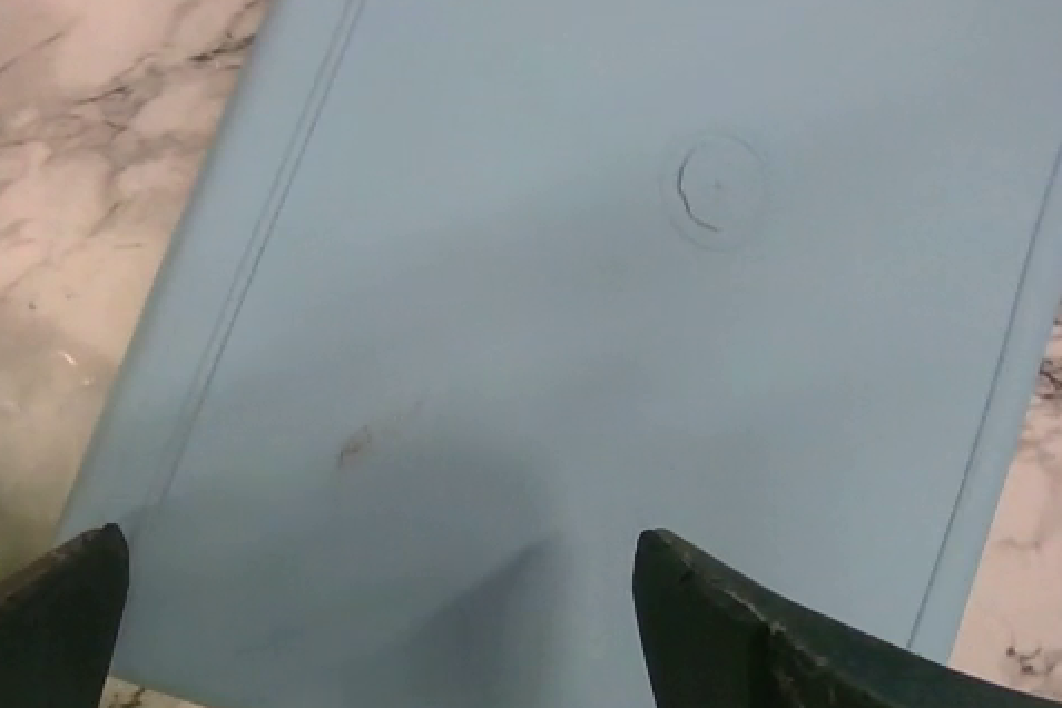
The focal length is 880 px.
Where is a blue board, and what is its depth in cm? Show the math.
Pixel: (613, 221)
Edges: (207, 161), (1023, 416)
Apparent size = √((1023 − 207)² + (416 − 161)²) = 855 px
True size ≈ 17.5 cm
Distance from the camera = focal length × true size ÷ apparent size = 880 × 17.5 ÷ 855 = 18.0 cm
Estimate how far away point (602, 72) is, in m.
0.173
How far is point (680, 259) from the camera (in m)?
0.175
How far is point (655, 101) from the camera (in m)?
0.175
